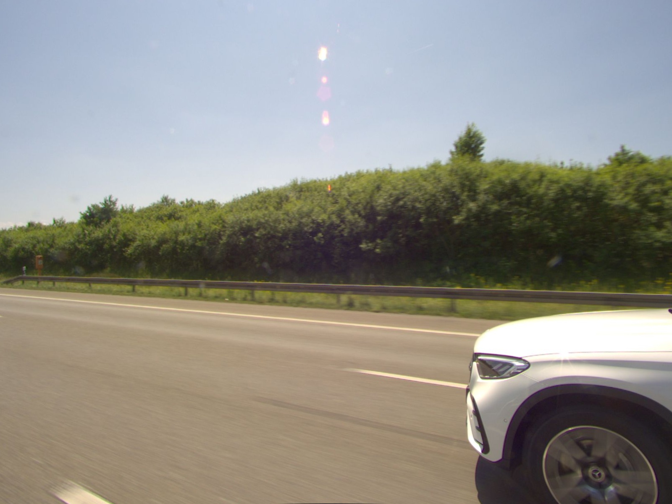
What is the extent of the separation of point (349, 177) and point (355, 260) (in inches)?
326

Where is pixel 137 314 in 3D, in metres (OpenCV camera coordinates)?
(-5.79, 1.76, 11.90)

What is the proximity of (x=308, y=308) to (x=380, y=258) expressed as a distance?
41.7 feet

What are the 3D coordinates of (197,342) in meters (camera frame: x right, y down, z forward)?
(-2.62, 1.65, 7.73)

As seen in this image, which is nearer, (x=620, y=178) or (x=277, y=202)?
(x=620, y=178)

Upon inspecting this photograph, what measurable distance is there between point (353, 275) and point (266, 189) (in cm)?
1436

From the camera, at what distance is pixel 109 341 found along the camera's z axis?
25.7ft

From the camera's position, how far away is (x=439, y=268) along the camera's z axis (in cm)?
2247

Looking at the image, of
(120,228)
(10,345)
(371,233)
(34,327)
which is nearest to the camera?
(10,345)

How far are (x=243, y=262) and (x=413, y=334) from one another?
2191cm

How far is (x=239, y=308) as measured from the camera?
45.9 ft

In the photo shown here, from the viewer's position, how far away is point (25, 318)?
10.8m

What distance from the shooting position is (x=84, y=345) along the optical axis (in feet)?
24.3

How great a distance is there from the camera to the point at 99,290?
70.0 feet

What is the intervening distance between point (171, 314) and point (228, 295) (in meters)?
5.13

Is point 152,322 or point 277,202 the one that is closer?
point 152,322

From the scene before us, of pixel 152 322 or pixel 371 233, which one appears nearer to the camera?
pixel 152 322

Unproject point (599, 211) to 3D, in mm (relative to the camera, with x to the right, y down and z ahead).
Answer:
(11832, -1748, 18780)

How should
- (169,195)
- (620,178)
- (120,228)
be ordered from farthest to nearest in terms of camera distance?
(169,195), (120,228), (620,178)

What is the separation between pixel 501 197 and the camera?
21562 mm

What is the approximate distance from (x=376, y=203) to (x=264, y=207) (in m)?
10.1

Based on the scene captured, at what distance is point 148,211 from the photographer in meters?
42.1

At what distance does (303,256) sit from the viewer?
92.2 feet
